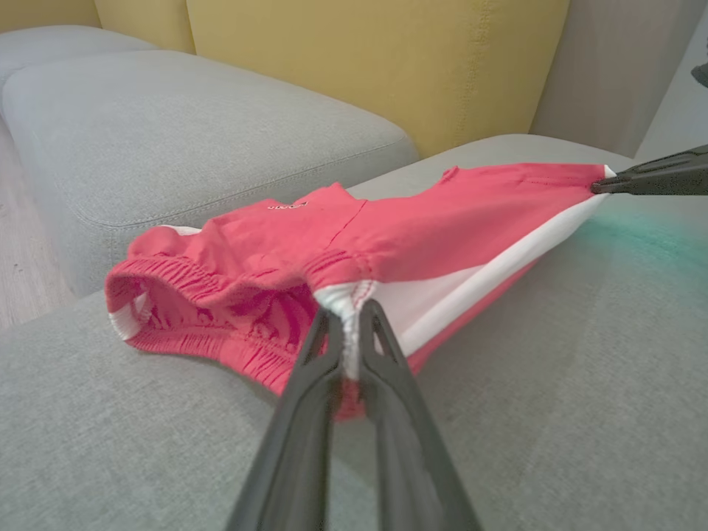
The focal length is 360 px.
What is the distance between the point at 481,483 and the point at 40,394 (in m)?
0.22

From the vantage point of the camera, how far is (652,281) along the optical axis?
26.3cm

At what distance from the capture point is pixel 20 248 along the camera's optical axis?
35.15 inches

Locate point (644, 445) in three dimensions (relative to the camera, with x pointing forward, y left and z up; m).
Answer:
(0.163, -0.138, -0.086)

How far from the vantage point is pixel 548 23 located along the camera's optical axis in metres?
0.67

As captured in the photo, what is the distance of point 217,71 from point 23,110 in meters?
0.42

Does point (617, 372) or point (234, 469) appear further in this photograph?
point (617, 372)

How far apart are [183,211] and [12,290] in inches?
26.40

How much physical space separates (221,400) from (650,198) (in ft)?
1.52

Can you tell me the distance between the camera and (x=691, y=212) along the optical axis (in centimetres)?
37.0

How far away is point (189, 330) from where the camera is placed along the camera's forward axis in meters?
0.19

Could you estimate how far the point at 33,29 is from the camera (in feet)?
5.49

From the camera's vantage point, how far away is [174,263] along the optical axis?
0.581 ft

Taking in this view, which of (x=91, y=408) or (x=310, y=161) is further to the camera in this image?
(x=310, y=161)

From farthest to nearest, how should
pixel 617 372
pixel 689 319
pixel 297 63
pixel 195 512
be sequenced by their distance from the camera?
pixel 297 63
pixel 689 319
pixel 617 372
pixel 195 512

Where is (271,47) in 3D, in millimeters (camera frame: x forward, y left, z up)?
(956, 215, 571)

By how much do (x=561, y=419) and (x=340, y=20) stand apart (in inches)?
32.99

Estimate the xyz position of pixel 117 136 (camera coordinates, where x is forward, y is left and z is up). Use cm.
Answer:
(52.5, 34.7, 19.0)

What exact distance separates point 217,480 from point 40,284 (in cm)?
92.0

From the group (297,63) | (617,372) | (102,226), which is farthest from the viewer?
(297,63)

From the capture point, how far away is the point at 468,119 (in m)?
0.67

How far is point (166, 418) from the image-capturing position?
6.57 inches

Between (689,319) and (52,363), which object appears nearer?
(52,363)
